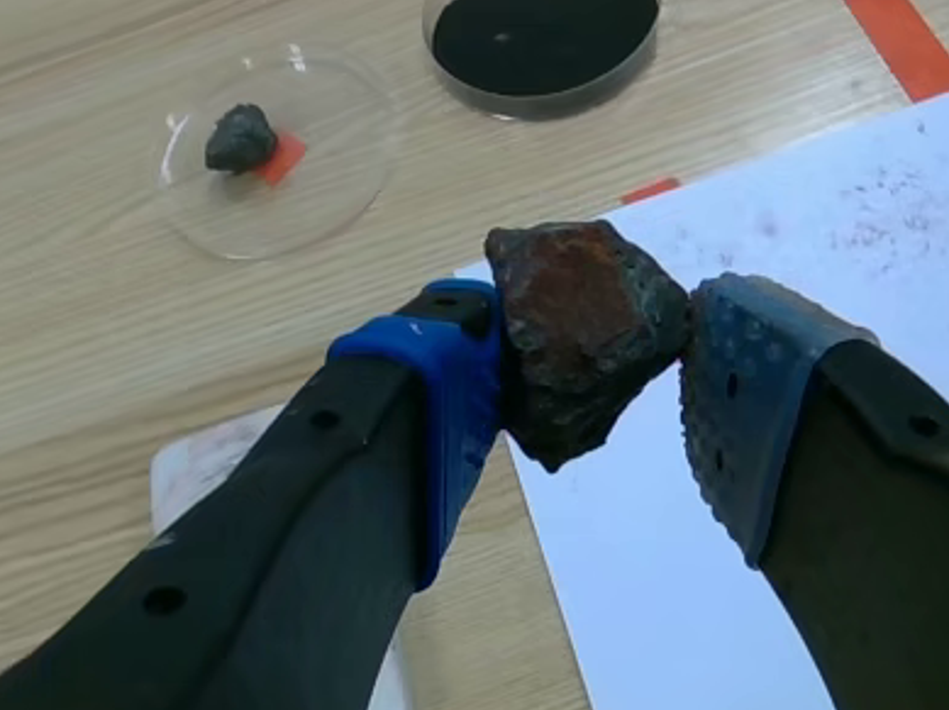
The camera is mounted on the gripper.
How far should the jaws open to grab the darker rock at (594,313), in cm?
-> 2.5 cm
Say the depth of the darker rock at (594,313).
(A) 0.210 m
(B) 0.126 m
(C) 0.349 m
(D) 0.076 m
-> (B) 0.126 m
